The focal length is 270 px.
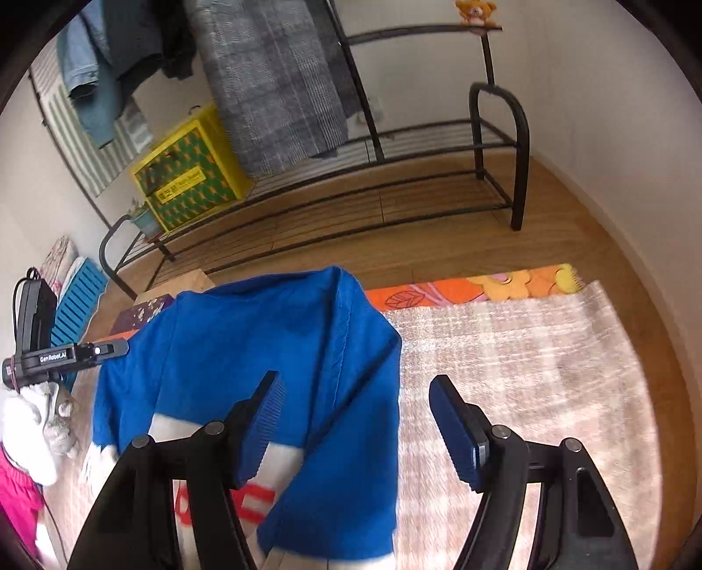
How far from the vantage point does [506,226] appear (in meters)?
0.669

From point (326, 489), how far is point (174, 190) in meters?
0.803

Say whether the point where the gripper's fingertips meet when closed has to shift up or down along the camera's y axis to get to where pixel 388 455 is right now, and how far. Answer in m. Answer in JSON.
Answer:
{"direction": "down", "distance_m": 0.049}

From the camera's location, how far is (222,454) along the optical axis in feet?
0.211

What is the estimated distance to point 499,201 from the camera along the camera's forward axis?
2.360ft

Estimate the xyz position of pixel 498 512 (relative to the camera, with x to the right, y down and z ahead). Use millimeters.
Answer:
(33, 48, 42)

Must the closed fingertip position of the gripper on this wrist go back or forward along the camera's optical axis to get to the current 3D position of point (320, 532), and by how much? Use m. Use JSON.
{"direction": "back", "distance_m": 0.025}

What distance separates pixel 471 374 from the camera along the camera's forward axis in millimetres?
174

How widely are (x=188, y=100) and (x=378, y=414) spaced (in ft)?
3.242

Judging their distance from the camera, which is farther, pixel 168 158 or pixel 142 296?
pixel 142 296

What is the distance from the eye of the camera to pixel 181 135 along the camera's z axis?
47.8 cm

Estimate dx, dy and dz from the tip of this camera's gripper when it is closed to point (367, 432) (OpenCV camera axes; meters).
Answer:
(0.007, 0.037, 0.016)

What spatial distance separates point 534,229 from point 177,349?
85.0 cm

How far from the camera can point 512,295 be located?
0.676ft

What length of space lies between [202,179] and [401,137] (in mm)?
579

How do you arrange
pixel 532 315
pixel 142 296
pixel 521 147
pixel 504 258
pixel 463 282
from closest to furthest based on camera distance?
1. pixel 532 315
2. pixel 463 282
3. pixel 521 147
4. pixel 504 258
5. pixel 142 296

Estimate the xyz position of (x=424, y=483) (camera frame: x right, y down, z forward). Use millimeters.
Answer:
(44, 110, 137)

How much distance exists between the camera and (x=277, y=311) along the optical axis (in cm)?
22.8

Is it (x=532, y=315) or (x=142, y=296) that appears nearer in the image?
(x=532, y=315)

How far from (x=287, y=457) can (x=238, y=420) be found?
9.8 centimetres

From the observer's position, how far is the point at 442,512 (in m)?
0.122

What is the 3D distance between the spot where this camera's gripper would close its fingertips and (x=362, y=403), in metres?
0.036

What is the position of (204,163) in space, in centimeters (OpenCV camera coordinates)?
(-38.2, -36.2, 54.6)

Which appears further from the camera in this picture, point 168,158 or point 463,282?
point 168,158

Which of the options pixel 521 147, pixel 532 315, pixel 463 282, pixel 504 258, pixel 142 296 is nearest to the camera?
pixel 532 315

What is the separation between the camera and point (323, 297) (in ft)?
0.731

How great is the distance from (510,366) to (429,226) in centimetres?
64.9
